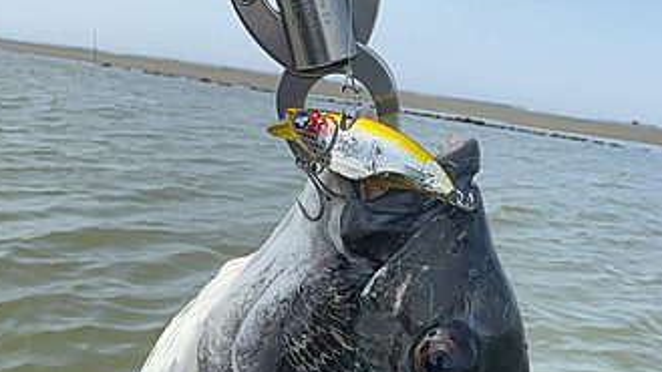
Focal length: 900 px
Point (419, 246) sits 0.279 meters from the camera.
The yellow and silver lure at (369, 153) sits 0.259 meters from the camera.
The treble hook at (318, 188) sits 0.282 meters from the camera.
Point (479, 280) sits 0.289 meters from the camera.
